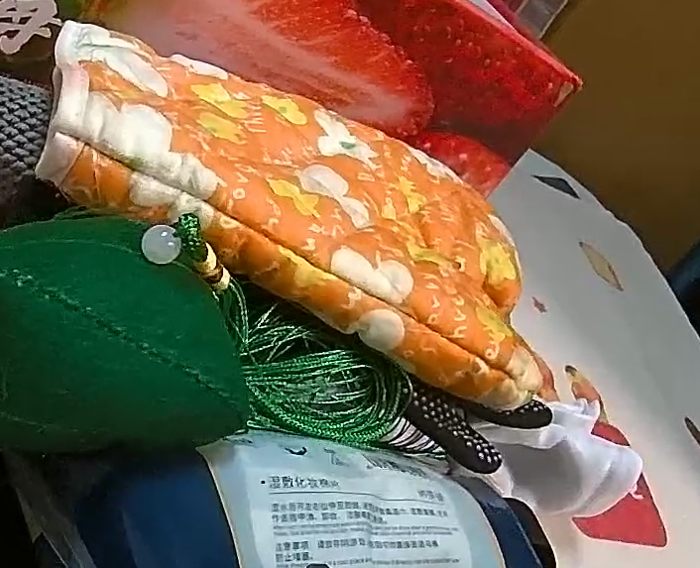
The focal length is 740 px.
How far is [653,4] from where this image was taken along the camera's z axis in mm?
710

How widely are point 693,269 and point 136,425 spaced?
0.769 m

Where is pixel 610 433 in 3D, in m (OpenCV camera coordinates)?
(0.145, 0.075, 0.383)

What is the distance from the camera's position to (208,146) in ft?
0.653

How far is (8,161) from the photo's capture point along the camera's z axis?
0.652ft

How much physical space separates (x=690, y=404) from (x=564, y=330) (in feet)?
0.486

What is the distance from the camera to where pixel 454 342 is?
0.700 ft

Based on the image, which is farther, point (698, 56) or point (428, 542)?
point (698, 56)

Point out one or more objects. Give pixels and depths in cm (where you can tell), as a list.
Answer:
- green tassel [317,383]: 19.3 cm
- green stuffed pouch [79,353]: 12.7 cm
- black dotted glove [466,432]: 21.9 cm
- orange floral oven mitt [297,204]: 20.7 cm
- blue plastic-wrapped packet [297,561]

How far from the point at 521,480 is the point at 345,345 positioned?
4.06 inches

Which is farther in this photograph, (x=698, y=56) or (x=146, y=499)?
(x=698, y=56)

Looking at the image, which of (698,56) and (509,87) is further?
(698,56)

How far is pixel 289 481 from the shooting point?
153 mm

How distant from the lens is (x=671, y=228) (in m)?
0.835

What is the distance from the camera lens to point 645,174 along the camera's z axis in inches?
31.99

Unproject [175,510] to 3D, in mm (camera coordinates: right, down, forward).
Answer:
(-33, 44, 136)

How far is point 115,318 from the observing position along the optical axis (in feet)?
0.428

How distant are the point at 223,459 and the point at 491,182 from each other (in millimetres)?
255
